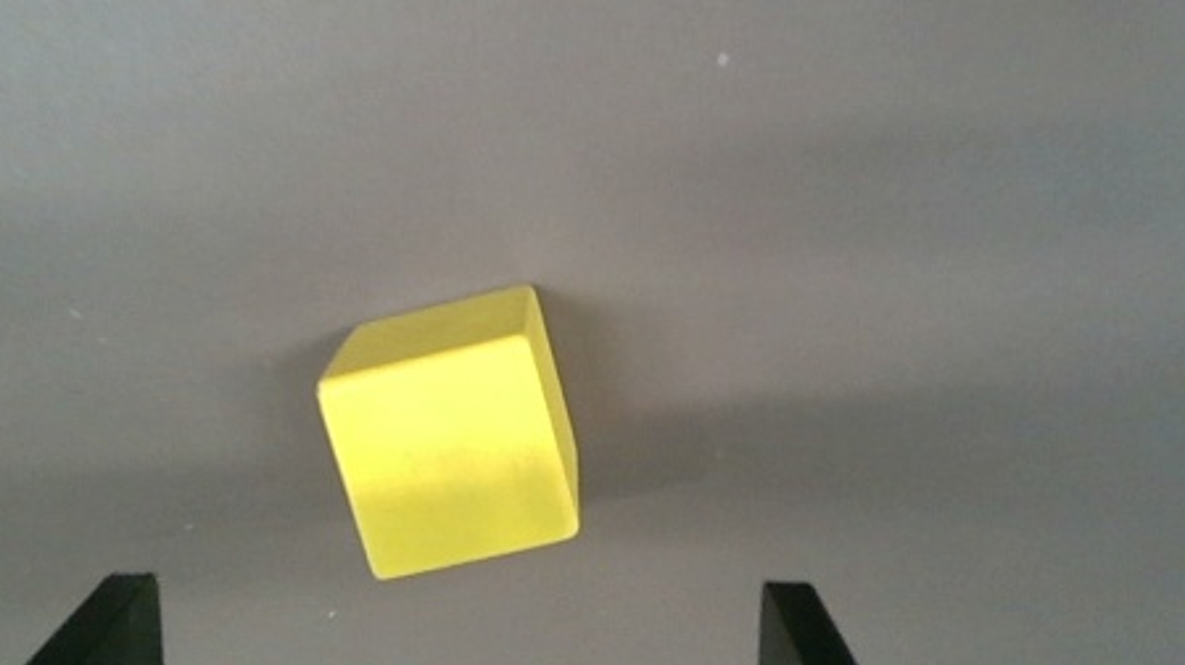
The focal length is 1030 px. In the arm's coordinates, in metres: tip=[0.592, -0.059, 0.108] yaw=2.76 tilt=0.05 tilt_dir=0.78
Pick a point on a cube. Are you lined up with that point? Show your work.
Cube: pixel (449, 434)
Where the gripper would land: (491, 460)
Offset right in the picture ≈ -0.009 m
Offset up in the picture ≈ 0.006 m
Picture right, in the arm's axes = (cos(yaw), sin(yaw)) = (cos(2.76), sin(2.76)) = (-0.928, 0.372)
Picture up, in the arm's axes = (-sin(yaw), cos(yaw)) = (-0.372, -0.928)
Move = offset right * picture right + offset up * picture up = -0.009 * (-0.928, 0.372) + 0.006 * (-0.372, -0.928) = (0.006, -0.009) m
Goal = tip + move = (0.592, -0.059) + (0.006, -0.009) = (0.598, -0.068) m
Distance to move = sqrt(0.006^2 + (-0.009)^2) = 0.011 m
Lined up (within 0.02 m)? 0.011 < 0.02, so yes
